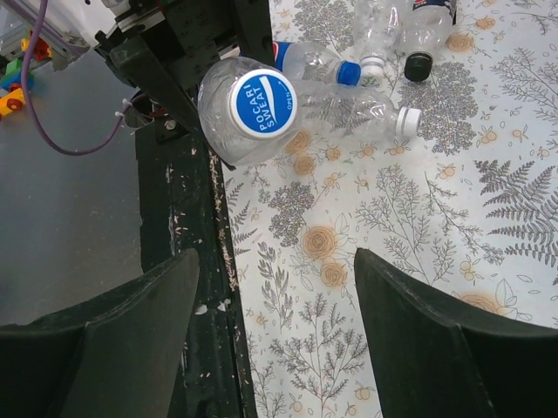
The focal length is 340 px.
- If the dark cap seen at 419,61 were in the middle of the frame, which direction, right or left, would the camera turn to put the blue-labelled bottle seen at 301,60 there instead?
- left
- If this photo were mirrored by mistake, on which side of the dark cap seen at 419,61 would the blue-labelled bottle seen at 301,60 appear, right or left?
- right
